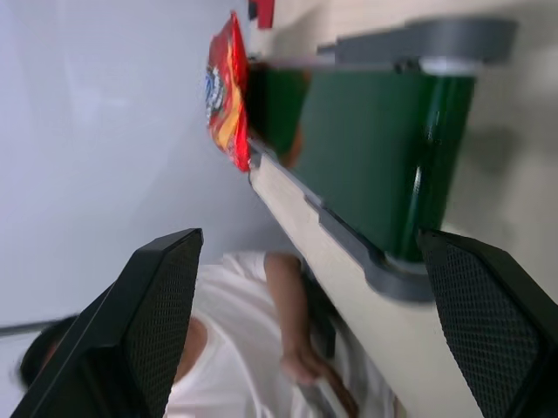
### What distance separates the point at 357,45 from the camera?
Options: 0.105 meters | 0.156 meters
0.156 meters

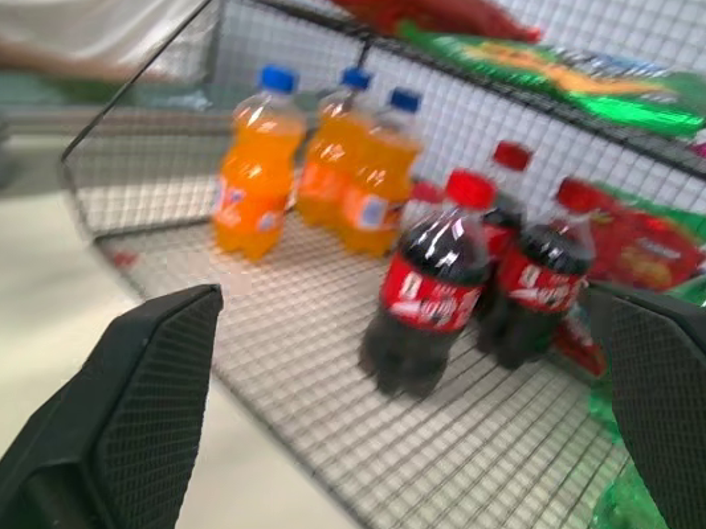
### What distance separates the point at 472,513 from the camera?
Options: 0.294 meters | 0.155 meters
0.294 meters

